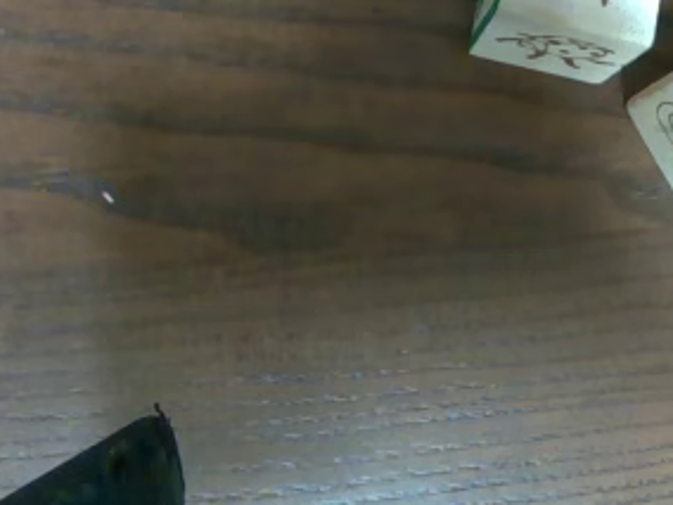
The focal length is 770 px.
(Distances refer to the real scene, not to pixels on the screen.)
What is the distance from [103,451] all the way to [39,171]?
0.086 m

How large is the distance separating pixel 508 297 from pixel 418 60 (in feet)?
0.178

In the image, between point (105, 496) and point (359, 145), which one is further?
point (359, 145)

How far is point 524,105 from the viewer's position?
0.535 ft

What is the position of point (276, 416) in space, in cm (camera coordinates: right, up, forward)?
(-1.1, -3.2, 15.9)

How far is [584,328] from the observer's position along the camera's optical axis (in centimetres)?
16.2

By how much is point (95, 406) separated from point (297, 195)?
5.4cm

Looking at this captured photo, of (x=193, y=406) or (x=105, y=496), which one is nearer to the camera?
(x=105, y=496)

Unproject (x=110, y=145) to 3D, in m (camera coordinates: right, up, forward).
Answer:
(-0.043, 0.021, 0.160)

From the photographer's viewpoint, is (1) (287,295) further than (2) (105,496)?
Yes

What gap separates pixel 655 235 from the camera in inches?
6.41

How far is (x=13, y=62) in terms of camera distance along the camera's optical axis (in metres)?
0.160

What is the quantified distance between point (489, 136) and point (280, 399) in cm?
6.9

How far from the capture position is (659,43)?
0.539 feet

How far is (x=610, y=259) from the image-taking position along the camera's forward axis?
16.3cm

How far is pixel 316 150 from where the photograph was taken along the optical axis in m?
0.161

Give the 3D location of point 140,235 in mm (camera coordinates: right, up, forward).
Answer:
(-37, 4, 160)

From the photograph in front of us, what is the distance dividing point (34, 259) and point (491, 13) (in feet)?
0.322

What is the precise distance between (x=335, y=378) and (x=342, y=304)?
15 mm

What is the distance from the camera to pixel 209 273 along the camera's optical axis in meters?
0.160

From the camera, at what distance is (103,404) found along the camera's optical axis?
15.9 centimetres
